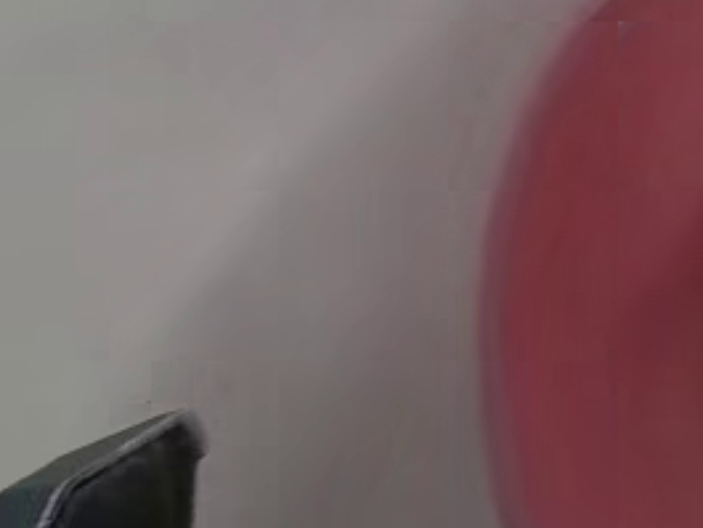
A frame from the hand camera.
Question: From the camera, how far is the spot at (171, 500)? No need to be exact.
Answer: Approximately 0.10 meters.

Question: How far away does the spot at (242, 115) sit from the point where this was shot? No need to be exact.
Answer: Around 0.17 meters.

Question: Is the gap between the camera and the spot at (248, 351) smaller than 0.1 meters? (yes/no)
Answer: No

